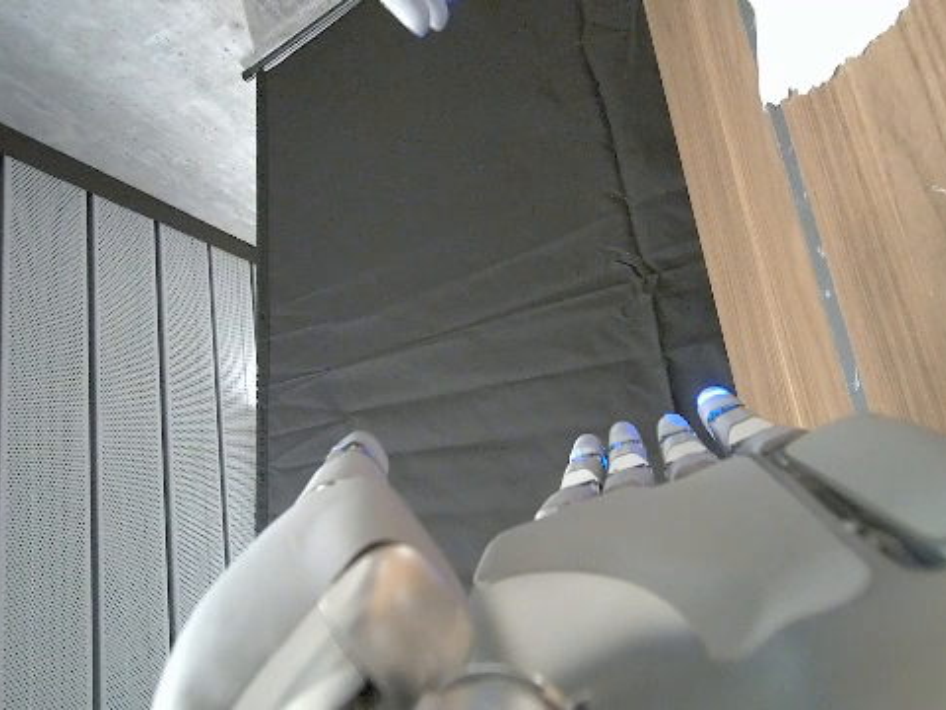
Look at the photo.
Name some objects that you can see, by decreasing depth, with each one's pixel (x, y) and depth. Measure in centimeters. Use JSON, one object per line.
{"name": "black fabric sheet", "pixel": [479, 239], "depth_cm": 75.7}
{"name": "wooden panel", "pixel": [773, 320], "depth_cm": 35.1}

